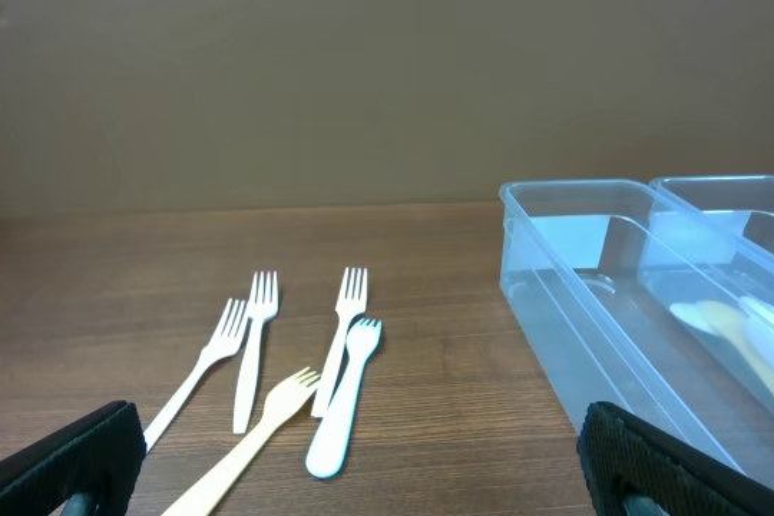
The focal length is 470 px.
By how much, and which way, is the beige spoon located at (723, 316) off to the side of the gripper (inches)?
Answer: My estimate is 10.6 inches to the right.
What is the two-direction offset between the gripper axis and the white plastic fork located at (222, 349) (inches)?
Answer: Shift 4.5 inches to the left and 6.2 inches down.
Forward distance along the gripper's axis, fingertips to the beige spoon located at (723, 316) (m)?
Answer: Something like 0.224 meters.
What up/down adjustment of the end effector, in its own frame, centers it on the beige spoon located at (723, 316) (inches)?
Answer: The gripper's vertical error to the beige spoon located at (723, 316), expressed in its own frame, is 4.7 inches down.
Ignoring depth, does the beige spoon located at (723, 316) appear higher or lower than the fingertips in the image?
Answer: The beige spoon located at (723, 316) is higher in the image.
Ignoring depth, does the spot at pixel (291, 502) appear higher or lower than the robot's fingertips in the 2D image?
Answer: The spot at pixel (291, 502) is lower in the 2D image.
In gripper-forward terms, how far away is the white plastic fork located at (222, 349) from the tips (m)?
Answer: The white plastic fork located at (222, 349): 0.235 meters.
